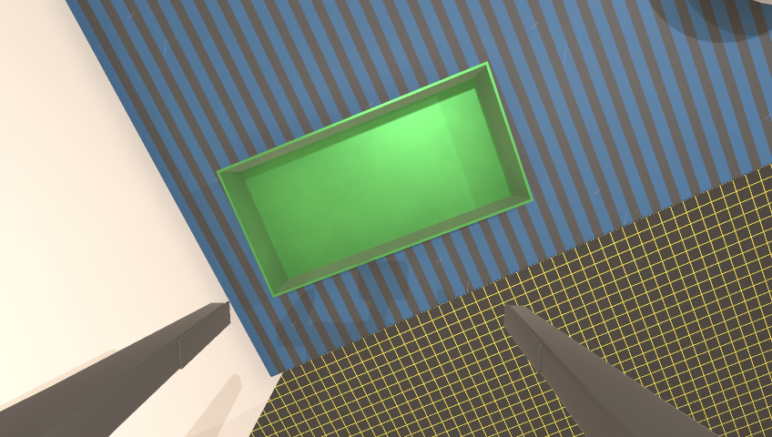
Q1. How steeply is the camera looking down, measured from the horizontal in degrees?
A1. 81°

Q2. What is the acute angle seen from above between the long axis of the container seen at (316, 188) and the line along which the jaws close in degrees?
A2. 21°

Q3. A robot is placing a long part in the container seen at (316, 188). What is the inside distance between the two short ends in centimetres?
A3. 23 centimetres

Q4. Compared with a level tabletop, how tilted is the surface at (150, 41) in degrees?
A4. 0°

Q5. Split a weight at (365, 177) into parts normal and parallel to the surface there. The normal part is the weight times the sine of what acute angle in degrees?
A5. 90°

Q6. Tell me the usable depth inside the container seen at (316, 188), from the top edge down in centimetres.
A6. 4 centimetres

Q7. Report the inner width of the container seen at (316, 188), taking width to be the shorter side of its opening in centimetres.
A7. 11 centimetres

